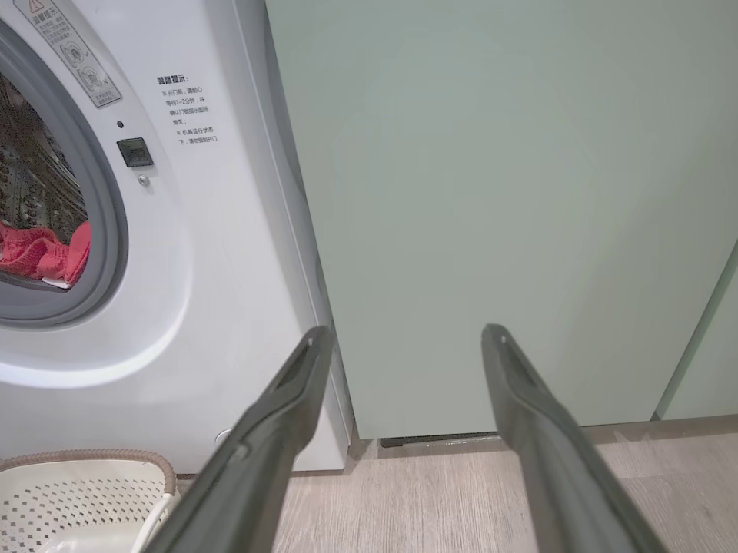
How far does the surface at (435, 246) lie from the point of view of this shot in centimetres? Return JSON.
Answer: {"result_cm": 36.0}
How far is the surface at (41, 27) from where the picture was taken in centimetres? Return JSON.
Answer: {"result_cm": 29.6}
Distance of the surface at (136, 501) from camera < 26 cm? Return JSON.
Answer: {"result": false}
what is distance of the surface at (585, 381) to the camera
Report lengths in centimetres. Return JSON.
Answer: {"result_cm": 44.9}
what is distance of the surface at (357, 232) to the camera
Report lengths in centimetres. Return JSON.
Answer: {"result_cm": 35.8}
Please give distance of the surface at (420, 186) from the surface at (633, 173). Report lengths in centimetres. Return JSON.
Answer: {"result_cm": 18.8}
